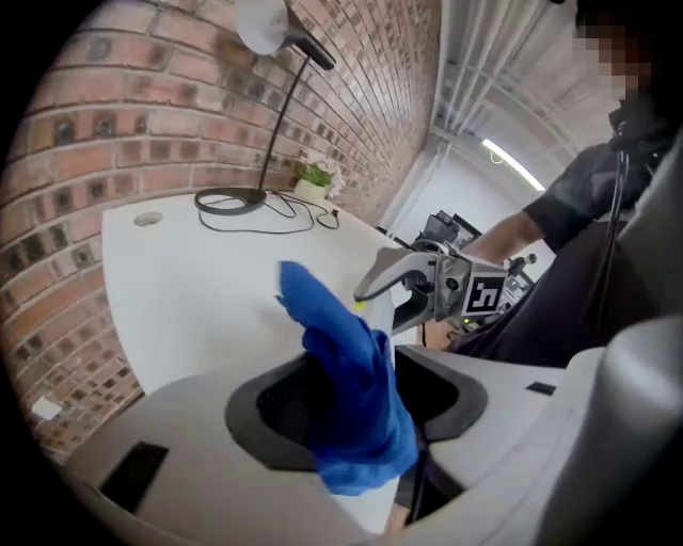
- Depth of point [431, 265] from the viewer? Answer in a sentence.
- The camera sees point [431, 265] at a depth of 19 centimeters.
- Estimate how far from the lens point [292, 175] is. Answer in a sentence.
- The range from the camera to point [292, 175] is 57 centimeters.
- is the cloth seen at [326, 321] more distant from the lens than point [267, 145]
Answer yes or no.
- no
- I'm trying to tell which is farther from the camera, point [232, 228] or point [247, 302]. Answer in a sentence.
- In this photo, of point [232, 228] and point [247, 302], the more distant one is point [232, 228].
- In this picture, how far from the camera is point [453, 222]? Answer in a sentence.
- From the viewpoint of this photo, point [453, 222] is 245 centimeters away.
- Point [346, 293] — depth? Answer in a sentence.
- Point [346, 293] lies at roughly 28 centimeters from the camera.
